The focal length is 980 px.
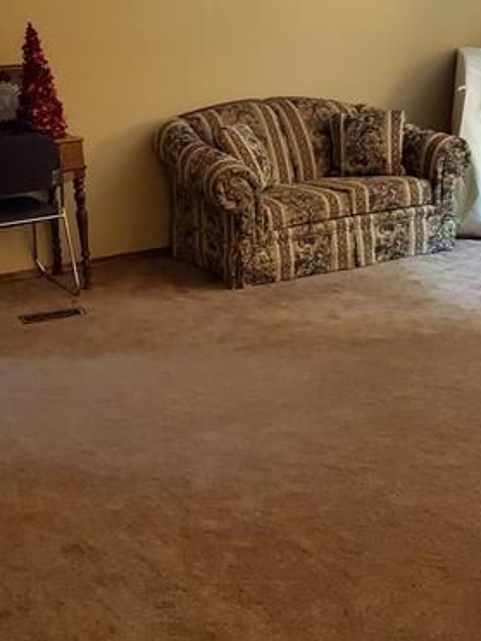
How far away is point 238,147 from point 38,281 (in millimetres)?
1230

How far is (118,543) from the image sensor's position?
2625 millimetres

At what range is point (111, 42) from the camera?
5058 millimetres

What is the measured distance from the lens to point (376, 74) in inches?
232

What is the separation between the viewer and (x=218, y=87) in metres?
5.41

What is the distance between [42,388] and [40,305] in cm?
105

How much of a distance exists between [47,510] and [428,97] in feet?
13.8

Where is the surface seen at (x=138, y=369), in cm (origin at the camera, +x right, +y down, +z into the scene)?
(-39, 19, 383)

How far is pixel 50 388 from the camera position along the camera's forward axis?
145 inches

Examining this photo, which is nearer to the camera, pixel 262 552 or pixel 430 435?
pixel 262 552

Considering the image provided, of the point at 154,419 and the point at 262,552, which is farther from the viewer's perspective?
the point at 154,419

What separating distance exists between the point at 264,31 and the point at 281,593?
151 inches

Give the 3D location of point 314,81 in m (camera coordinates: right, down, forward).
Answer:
(0.44, -1.41, 5.70)

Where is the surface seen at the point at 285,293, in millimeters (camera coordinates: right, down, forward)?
(217, -131, 4698)

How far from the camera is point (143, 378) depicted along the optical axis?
12.3ft

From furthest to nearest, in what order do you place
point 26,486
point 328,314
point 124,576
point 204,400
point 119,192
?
1. point 119,192
2. point 328,314
3. point 204,400
4. point 26,486
5. point 124,576

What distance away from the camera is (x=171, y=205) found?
544 cm

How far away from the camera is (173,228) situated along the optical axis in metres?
5.42

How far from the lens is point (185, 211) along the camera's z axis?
5205 millimetres

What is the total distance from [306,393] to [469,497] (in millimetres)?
912

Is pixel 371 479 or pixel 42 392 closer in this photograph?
pixel 371 479

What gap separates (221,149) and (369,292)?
3.62 feet

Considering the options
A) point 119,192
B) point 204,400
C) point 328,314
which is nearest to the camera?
point 204,400
